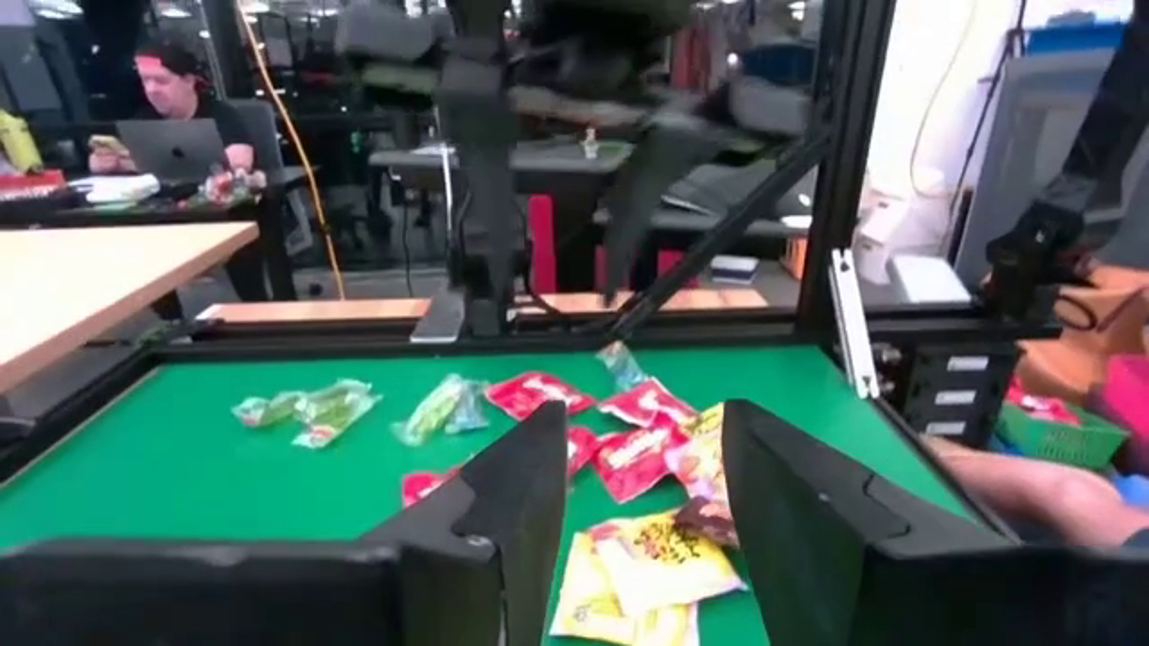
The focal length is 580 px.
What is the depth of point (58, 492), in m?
0.437
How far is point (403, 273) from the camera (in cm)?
315.9
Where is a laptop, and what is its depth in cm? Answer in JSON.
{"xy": [173, 146], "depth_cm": 198.7}
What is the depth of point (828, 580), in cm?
6.6
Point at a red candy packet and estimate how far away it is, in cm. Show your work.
Position in the image: (528, 388)
Edges: (489, 398), (580, 391)
Size in the image = √((580 - 489)² + (398 - 391)²) = 91 px
Real size ≈ 8.6 cm
Depth = focal length × real size / size in the image = 580 × 8.6 / 91 = 54.8 cm
